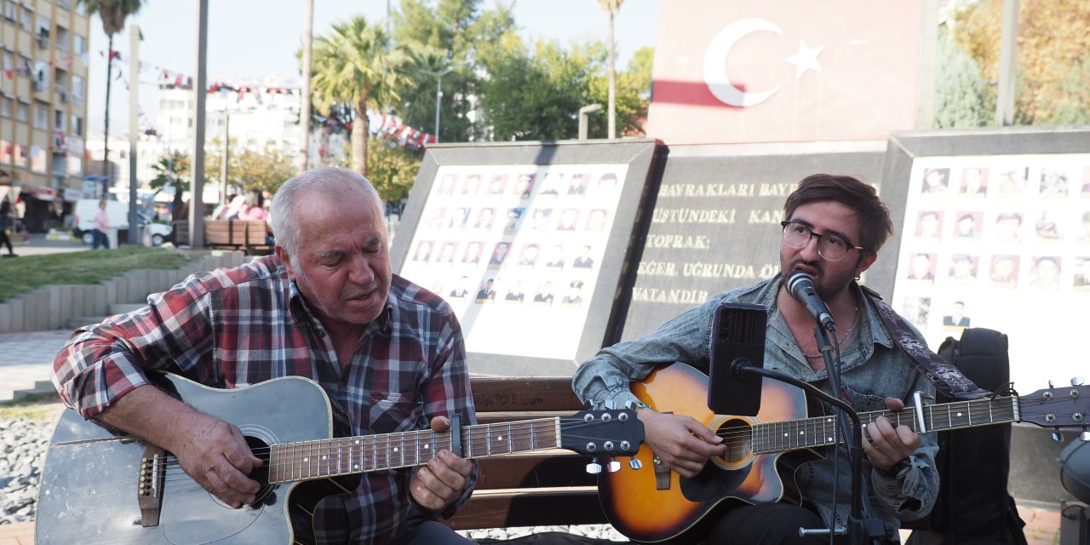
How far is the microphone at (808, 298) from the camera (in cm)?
257.6
